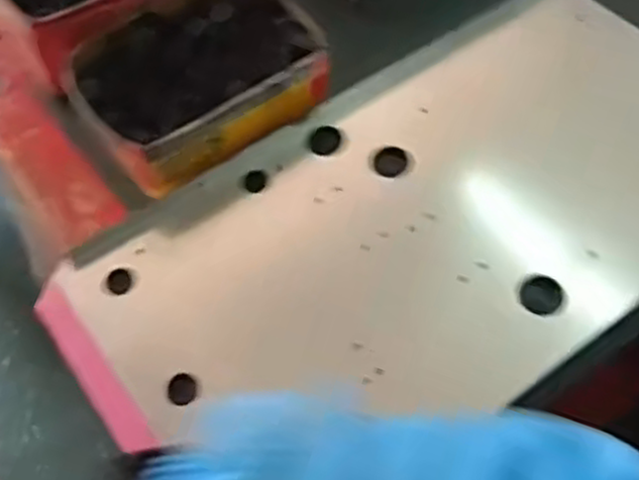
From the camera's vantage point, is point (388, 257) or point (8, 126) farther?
point (8, 126)

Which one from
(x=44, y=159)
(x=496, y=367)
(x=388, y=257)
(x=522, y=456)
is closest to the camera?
(x=522, y=456)

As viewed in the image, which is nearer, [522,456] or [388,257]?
[522,456]

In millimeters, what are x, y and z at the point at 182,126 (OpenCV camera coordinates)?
(-136, -112, 747)

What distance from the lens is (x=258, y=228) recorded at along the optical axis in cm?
74.8

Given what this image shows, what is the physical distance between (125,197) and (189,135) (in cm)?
9.9

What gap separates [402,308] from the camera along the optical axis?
0.70 metres

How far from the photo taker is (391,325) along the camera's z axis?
0.69 m

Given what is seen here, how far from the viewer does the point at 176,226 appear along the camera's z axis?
2.452ft

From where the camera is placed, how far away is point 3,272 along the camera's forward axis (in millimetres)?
1584

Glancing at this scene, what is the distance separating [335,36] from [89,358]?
0.50m

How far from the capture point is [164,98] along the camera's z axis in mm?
775

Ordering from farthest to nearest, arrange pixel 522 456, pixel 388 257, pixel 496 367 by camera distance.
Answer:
pixel 388 257, pixel 496 367, pixel 522 456

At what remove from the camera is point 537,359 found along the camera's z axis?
65.2 centimetres

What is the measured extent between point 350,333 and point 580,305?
0.671 feet

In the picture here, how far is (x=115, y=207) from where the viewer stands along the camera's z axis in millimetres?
780

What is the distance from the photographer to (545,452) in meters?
0.23

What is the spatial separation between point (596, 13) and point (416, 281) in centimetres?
42.9

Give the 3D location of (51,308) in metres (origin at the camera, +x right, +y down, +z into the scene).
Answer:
(-0.257, 0.066, 0.727)

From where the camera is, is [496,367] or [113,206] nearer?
[496,367]

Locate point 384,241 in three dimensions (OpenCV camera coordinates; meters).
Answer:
(0.062, 0.001, 0.736)

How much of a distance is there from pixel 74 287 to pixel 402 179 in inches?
13.43

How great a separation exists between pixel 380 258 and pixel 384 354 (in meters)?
0.10
